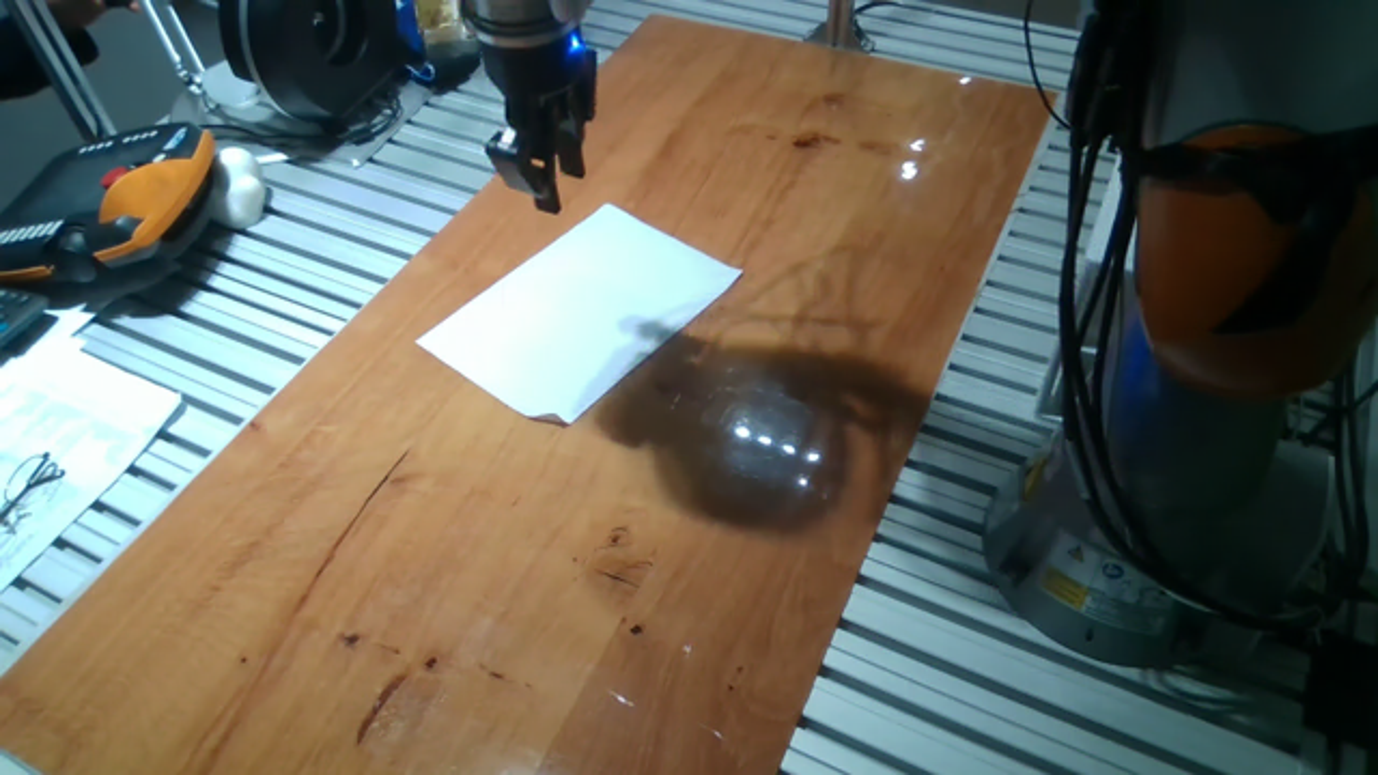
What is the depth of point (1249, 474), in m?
0.65
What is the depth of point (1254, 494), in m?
0.65
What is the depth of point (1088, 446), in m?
0.69
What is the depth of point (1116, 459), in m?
0.67
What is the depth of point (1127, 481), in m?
0.67
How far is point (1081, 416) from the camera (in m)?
0.70
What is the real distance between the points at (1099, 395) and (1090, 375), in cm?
1.8
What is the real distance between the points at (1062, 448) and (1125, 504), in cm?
5.9
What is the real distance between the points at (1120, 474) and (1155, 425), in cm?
4.0
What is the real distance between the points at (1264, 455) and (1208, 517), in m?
0.05
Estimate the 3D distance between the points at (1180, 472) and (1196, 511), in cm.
2.8
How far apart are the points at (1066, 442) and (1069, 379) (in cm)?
4.8
